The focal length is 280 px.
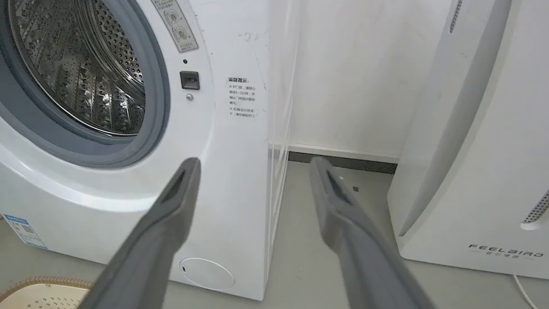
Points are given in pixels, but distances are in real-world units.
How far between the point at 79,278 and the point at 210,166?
51.3 cm

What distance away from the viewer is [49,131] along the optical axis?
0.447 meters

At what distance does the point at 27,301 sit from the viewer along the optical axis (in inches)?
17.46

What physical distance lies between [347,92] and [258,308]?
607mm

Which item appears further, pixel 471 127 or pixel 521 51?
pixel 471 127

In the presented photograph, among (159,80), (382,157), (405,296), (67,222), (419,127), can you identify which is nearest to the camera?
(405,296)

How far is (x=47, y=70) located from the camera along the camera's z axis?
508 mm

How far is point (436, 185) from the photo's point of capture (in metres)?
0.584

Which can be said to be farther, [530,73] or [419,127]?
[419,127]

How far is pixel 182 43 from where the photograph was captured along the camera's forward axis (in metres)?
0.300

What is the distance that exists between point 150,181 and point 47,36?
1.152 ft

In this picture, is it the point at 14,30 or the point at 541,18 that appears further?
the point at 14,30

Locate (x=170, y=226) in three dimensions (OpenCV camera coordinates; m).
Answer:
(-0.031, 0.021, 0.080)

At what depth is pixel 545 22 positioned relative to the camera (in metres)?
0.363

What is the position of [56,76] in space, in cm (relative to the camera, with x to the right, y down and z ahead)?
(-46.8, -16.7, 54.8)

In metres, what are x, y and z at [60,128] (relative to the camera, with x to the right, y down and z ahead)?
(-0.392, -0.047, 0.469)

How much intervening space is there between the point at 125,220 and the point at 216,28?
38.8 cm

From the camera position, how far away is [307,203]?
0.831 metres

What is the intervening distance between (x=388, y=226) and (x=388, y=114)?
1.042ft

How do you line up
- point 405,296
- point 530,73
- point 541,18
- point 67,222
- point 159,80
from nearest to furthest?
point 405,296, point 159,80, point 541,18, point 530,73, point 67,222

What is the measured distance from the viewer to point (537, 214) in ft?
1.747

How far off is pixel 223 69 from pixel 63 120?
39.7cm

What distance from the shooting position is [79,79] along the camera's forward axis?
1.981 feet
